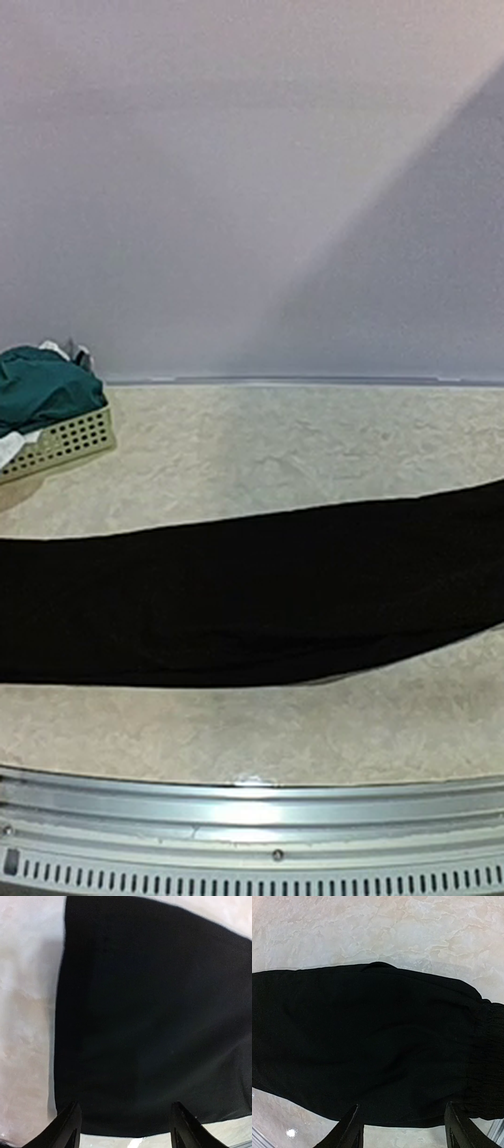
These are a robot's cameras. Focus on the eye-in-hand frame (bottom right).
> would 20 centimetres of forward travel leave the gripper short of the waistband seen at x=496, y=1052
Nope.
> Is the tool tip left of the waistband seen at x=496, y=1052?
Yep.
